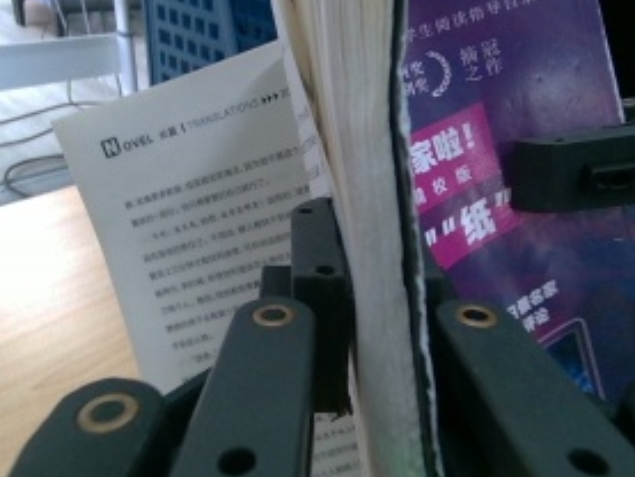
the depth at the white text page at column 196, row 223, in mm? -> 168 millimetres
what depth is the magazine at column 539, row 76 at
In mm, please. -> 157 millimetres
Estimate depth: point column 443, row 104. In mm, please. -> 155 millimetres
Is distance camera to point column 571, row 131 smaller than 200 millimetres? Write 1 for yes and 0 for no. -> 1
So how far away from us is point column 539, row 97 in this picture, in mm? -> 158 millimetres
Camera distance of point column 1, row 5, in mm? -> 2902 millimetres
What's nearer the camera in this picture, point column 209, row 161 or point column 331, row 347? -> Point column 331, row 347
